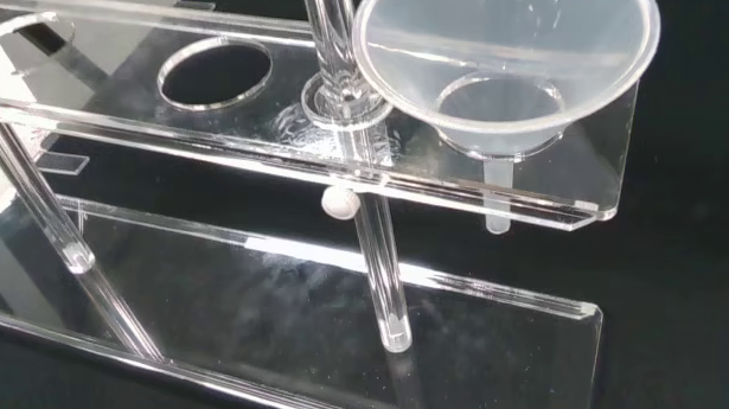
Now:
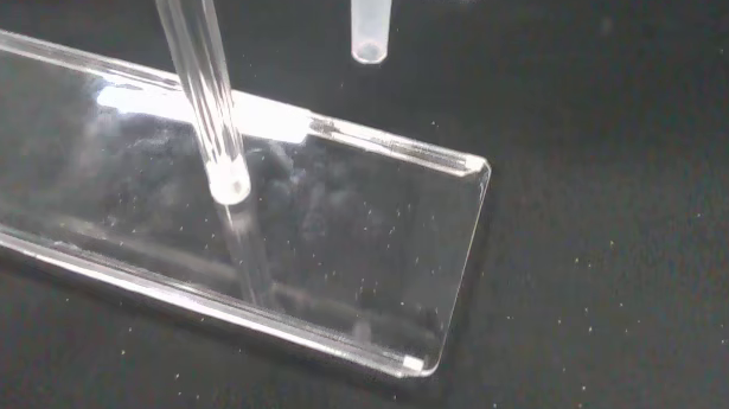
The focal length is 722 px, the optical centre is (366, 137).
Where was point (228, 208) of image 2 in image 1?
[395, 355]
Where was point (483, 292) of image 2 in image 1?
out of view
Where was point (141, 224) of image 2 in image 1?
[334, 372]
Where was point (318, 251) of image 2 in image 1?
[470, 388]
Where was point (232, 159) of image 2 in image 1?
[399, 318]
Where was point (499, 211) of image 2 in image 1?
[614, 348]
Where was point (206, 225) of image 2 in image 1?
[382, 371]
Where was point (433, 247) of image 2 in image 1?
[562, 381]
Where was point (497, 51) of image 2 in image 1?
hidden
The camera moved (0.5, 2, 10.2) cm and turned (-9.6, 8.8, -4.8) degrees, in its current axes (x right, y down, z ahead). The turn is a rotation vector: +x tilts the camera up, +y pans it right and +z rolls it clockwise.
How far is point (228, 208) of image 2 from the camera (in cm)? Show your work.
Match in image 1: (395, 355)
Lens distortion: small
Corrected for the turn = (395, 355) rotated by (9.6, -8.8, 4.8) degrees = (272, 226)
Parallax in x = 272 − 228 = 44 px
Pixels from centre = 272 − 366 = -94 px
Depth = (focal length × move right − pixels from centre × move ahead) ÷ parallax = (722 × 0.5 − (-94) × 10.2) ÷ 44 = (361 − (-958.8)) ÷ 44 = 1319.8 ÷ 44 = 30.0 cm
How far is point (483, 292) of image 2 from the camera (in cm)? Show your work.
Match in image 1: out of view, so can't triangulate
Depth ≈ 27.7 cm
